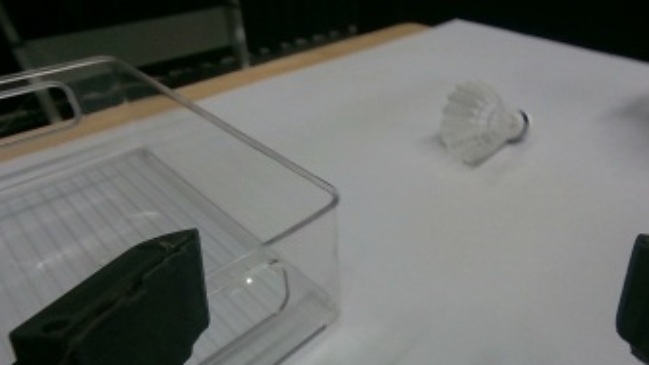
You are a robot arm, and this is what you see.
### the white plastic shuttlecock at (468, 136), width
0.057 metres.

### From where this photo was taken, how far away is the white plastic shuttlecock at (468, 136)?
0.353 metres.

